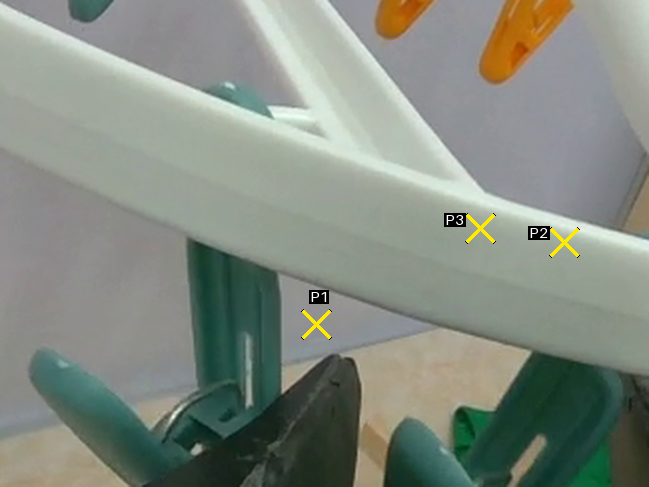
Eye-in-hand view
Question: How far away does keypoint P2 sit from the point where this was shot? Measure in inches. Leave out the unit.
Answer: 3.2

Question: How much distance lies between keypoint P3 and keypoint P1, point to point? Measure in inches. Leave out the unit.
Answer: 26.6

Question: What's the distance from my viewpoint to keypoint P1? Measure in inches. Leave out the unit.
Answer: 29.7

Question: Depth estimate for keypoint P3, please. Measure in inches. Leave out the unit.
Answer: 3.3

